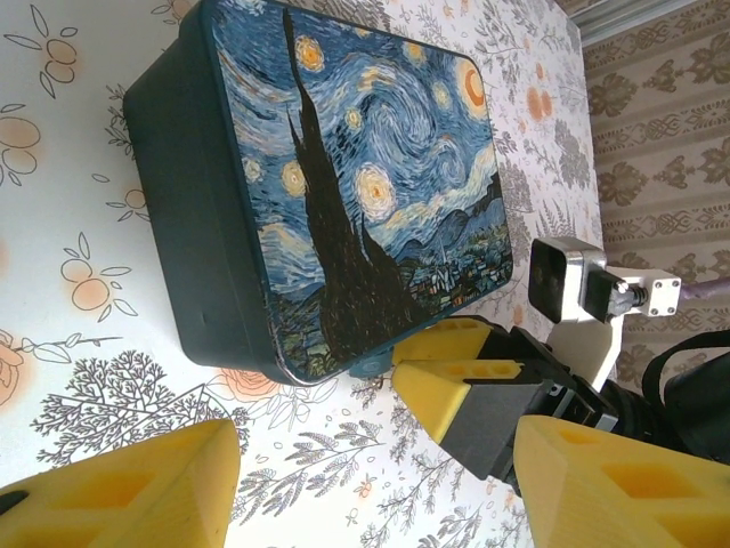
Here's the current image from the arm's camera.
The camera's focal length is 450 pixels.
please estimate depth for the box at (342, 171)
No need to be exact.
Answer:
6 inches
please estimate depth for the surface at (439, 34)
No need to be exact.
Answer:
15 inches
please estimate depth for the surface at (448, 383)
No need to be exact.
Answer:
8 inches
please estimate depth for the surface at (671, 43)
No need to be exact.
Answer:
25 inches
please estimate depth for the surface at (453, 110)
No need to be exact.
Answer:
9 inches
